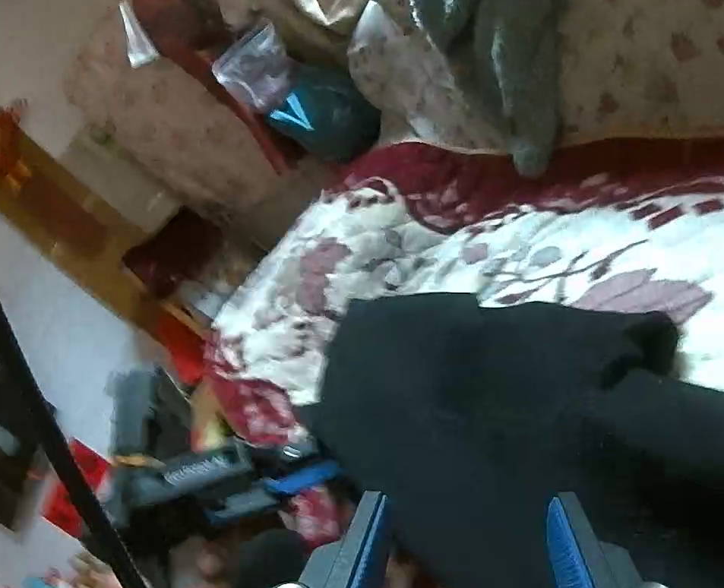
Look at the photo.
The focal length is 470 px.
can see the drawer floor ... NO.
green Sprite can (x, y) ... Not in this picture.
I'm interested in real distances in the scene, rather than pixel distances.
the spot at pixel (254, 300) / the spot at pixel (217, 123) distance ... 1038 mm.
